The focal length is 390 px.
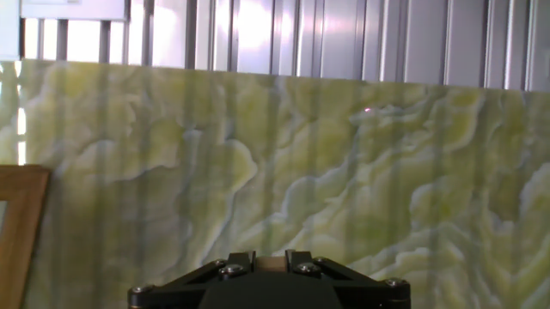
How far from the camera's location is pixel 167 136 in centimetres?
37.0

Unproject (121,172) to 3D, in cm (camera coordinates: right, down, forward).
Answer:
(-14.8, 2.0, 37.0)

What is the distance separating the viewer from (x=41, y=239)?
371mm

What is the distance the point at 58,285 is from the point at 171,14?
0.921 ft

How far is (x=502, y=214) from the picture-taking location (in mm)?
378

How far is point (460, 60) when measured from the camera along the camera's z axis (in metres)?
0.38

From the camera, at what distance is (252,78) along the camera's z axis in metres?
0.37

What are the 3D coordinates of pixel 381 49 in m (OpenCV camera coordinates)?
(0.100, -0.098, 0.374)

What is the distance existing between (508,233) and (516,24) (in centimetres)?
20.3

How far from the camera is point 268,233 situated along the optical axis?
0.37m

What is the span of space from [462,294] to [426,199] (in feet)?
0.33

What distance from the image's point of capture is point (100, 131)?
369mm

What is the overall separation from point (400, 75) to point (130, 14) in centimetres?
26.3

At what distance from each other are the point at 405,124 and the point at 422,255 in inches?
5.02

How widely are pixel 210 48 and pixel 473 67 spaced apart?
9.97 inches

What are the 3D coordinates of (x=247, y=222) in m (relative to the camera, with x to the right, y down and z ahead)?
(-0.029, 0.069, 0.374)

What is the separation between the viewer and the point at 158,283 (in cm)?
37.4

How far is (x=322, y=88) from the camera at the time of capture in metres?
0.37
